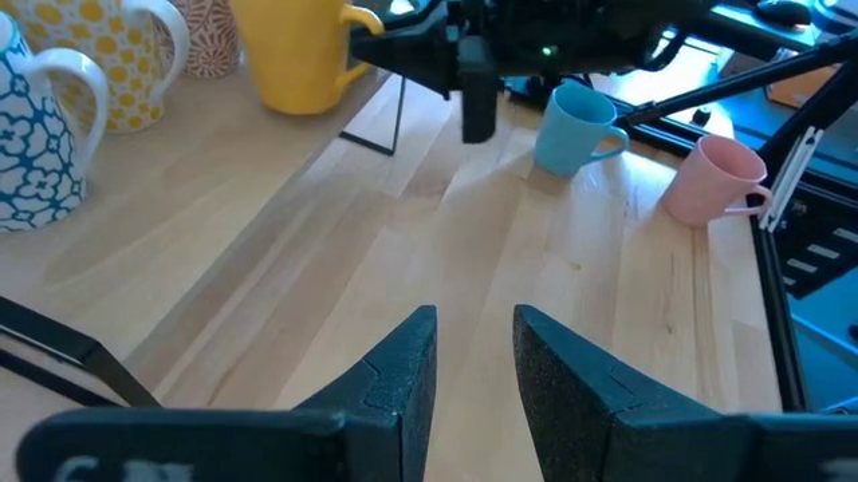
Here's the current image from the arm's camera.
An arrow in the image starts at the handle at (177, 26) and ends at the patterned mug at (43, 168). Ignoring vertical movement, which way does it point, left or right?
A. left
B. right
A
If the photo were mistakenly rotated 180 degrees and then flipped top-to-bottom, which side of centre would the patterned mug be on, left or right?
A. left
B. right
B
